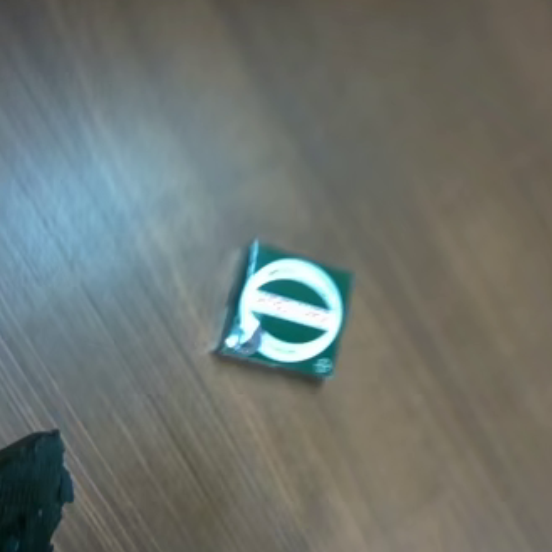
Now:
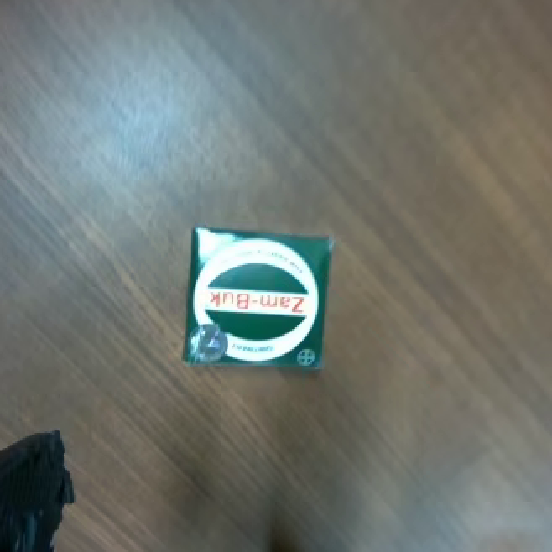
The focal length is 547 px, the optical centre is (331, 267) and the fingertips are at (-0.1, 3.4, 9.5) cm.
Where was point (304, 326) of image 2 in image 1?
[326, 338]
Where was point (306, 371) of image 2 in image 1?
[312, 384]
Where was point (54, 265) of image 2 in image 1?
[119, 252]
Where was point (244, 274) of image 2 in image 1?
[284, 286]
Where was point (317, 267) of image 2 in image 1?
[343, 293]
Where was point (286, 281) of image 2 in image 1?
[316, 298]
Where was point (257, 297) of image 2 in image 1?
[293, 306]
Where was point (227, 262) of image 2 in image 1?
[273, 274]
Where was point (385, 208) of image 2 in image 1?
[385, 267]
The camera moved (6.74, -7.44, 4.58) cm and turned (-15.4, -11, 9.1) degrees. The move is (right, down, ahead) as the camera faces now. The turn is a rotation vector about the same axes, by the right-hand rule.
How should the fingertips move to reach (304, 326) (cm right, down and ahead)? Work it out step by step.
In image 1: (326, 338)
Lens distortion: small
Without the rotation = (326, 338) rotated by (15.4, 11, -9.1) degrees = (432, 182)
Parallax in y = 182 - 326 = -144 px
Pixels from centre = 182 - 267 = -85 px
Depth = (focal length × move down - pixels from centre × move ahead) / parallax = (547 × (-7.44) - (-85) × 4.58) / (-144) = (-4069.68 - (-389.3)) / (-144) = -3680.38 / (-144) = 25.6 cm
Right of the camera = (x - centre x) × depth / focal length = (304 - 331) × 25.6 / 547 = -1.3 cm
Down from the camera = (y - centre y) × depth / focal length = (326 - 267) × 25.6 / 547 = 2.8 cm
From the fingertips = (right, down, depth) - fingertips = (-1.3, 2.8, 25.6) - (-0.1, 3.4, 9.5) = (-1.2, -0.6, 16.1) cm
Between the fingers? no
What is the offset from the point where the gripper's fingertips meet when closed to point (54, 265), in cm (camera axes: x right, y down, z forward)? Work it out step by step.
In image 1: (119, 252)
Lens distortion: small
Without the rotation = (119, 252) rotated by (15.4, 11, -9.1) degrees = (216, 131)
Parallax in x = 216 - 54 = 162 px
Pixels from centre = 216 - 331 = -115 px
Depth = (focal length × move right - pixels from centre × move ahead) / parallax = (547 × 6.74 - (-115) × 4.58) / 162 = (3686.78 - (-526.7)) / 162 = 4213.48 / 162 = 26.0 cm
Right of the camera = (x - centre x) × depth / focal length = (54 - 331) × 26.0 / 547 = -13.2 cm
Down from the camera = (y - centre y) × depth / focal length = (265 - 267) × 26.0 / 547 = -0.1 cm
From the fingertips = (right, down, depth) - fingertips = (-13.2, -0.1, 26.0) - (-0.1, 3.4, 9.5) = (-13.1, -3.5, 16.5) cm
Between the fingers? no
